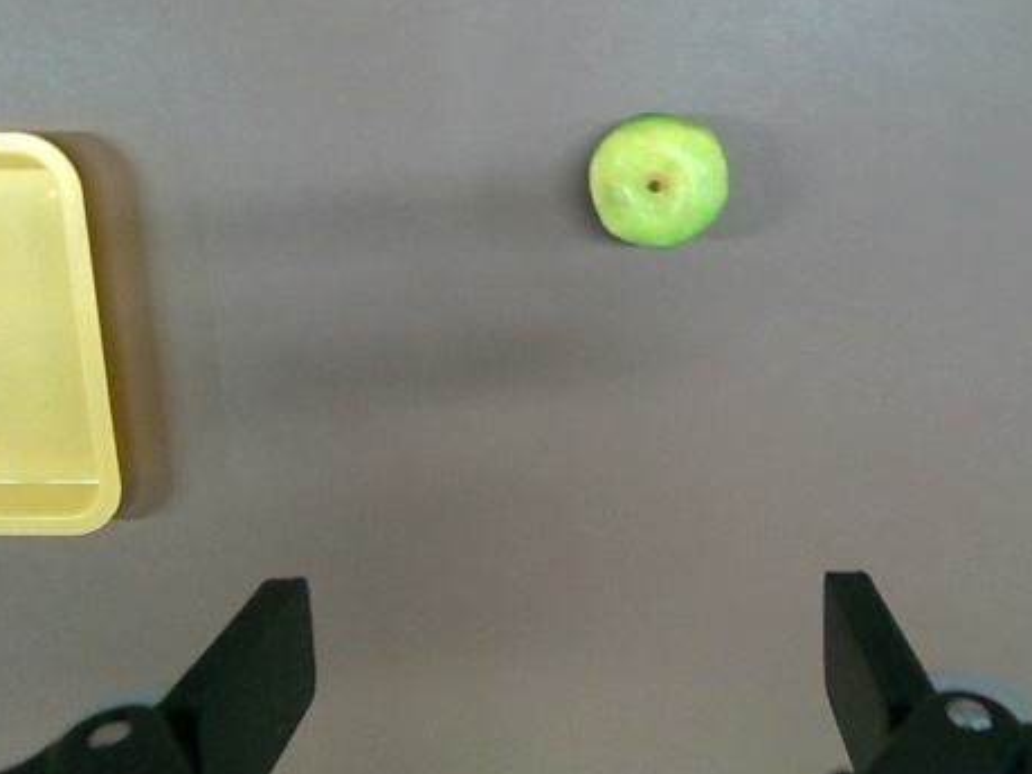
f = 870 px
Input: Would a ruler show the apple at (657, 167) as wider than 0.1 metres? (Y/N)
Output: N
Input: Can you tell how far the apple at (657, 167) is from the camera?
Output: The apple at (657, 167) sits about 18.9 inches away.
